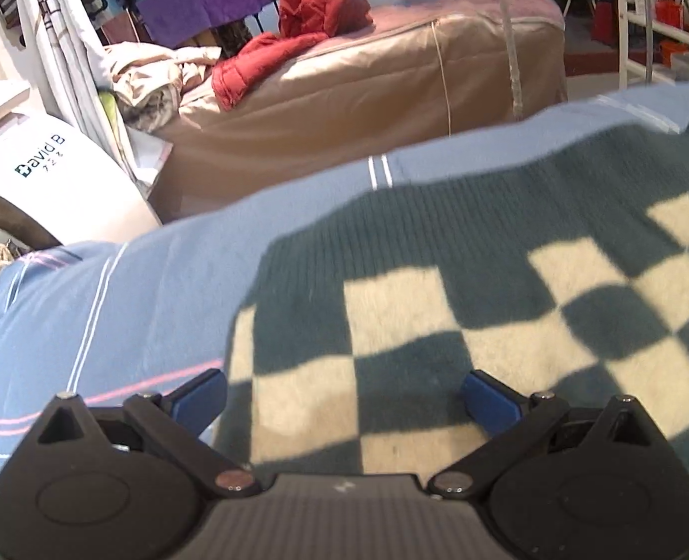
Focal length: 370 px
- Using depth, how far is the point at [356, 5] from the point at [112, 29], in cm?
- 145.4 cm.
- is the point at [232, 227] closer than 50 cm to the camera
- Yes.
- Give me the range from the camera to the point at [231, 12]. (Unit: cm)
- 137.6 cm.
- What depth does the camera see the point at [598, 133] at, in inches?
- 8.6 in.
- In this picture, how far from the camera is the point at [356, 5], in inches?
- 30.9 in.
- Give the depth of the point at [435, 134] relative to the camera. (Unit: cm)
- 94.2 cm.
